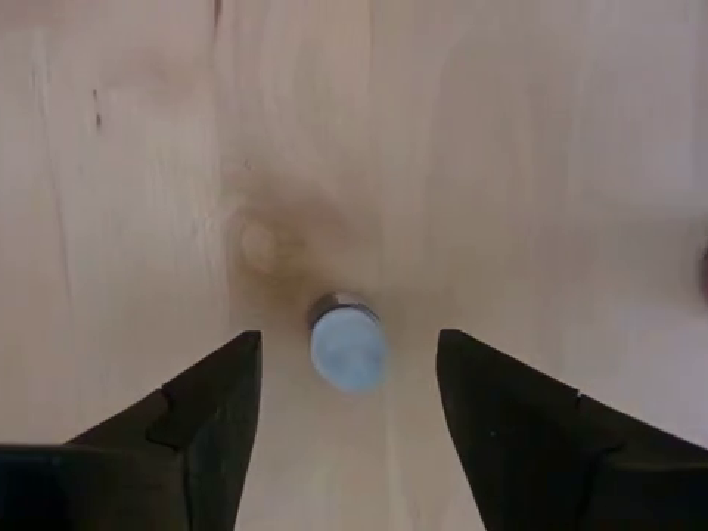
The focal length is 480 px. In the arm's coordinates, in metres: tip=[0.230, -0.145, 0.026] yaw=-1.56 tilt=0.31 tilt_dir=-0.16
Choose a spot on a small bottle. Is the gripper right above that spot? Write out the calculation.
Small bottle: pixel (348, 338)
Going straight down, the gripper lands at: (333, 350)
Offset right in the image: about 0.004 m
Offset up in the image: about 0.003 m
Image right, in the arm's axes = (cos(yaw), sin(yaw)) = (cos(-1.56), sin(-1.56)) = (0.011, -1.000)
Image up, in the arm's axes = (-sin(yaw), cos(yaw)) = (1.000, 0.011)
Move = offset right * image right + offset up * image up = 0.004 * (0.011, -1.000) + 0.003 * (1.000, 0.011) = (0.003, -0.004) m
New position = tip + move = (0.230, -0.145) + (0.003, -0.004) = (0.233, -0.149) m
Distance to move = sqrt(0.003^2 + (-0.004)^2) = 0.005 m
Lined up (within 0.02 m)? 0.005 < 0.02, so yes
